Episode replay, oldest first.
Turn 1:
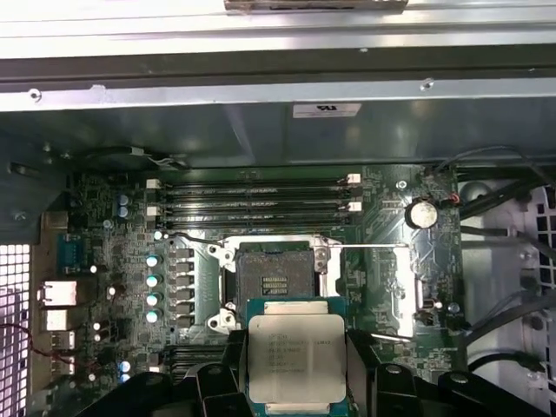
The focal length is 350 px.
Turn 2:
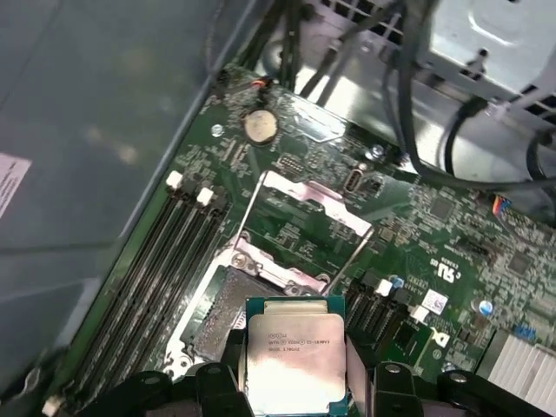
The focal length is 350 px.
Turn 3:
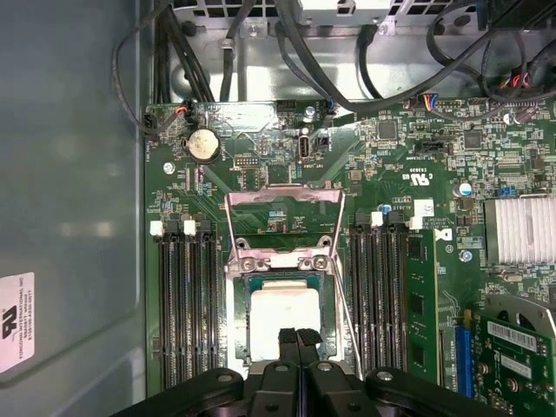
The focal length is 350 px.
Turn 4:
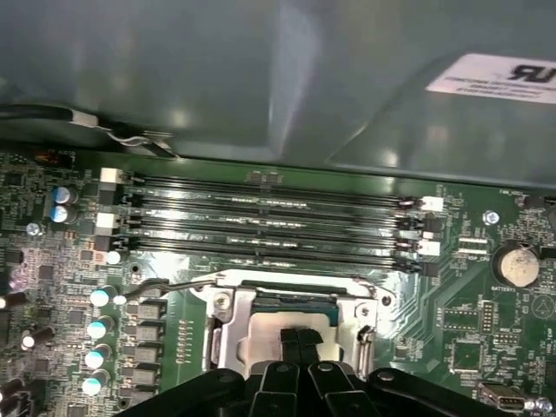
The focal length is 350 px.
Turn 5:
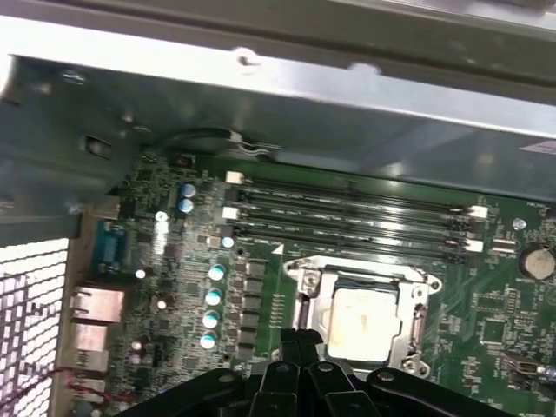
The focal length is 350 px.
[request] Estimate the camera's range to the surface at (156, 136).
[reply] The camera is 6.6 inches from the surface at (156, 136).
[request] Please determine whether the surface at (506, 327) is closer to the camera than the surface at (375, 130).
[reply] no
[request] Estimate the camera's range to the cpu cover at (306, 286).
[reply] 8.3 inches or so.
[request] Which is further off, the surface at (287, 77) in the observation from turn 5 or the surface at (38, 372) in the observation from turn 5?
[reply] The surface at (38, 372) in the observation from turn 5 is deeper.
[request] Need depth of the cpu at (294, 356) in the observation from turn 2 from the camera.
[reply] Maybe 6.0 inches.
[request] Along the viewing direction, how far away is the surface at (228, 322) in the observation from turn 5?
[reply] About 8.4 inches.
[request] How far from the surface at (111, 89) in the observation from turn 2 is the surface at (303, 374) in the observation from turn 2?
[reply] That's roughly 5.6 inches.
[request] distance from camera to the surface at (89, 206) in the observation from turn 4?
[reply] 6.6 inches or so.
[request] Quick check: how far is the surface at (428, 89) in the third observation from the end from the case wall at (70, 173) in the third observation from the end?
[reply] I get 9.1 inches.
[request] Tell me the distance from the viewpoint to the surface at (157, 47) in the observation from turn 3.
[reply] The camera is 9.8 inches from the surface at (157, 47) in the observation from turn 3.
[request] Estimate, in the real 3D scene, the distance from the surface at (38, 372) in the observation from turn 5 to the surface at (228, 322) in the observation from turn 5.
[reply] Roughly 3.9 inches in a straight line.
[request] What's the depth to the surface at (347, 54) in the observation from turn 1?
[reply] It's 4.7 inches away.
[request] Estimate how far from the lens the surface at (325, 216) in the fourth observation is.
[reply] Close to 6.8 inches.
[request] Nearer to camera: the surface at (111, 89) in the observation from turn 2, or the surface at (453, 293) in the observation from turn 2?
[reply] Going with the surface at (111, 89) in the observation from turn 2.
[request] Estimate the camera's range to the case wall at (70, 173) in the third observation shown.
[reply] About 5.9 inches.
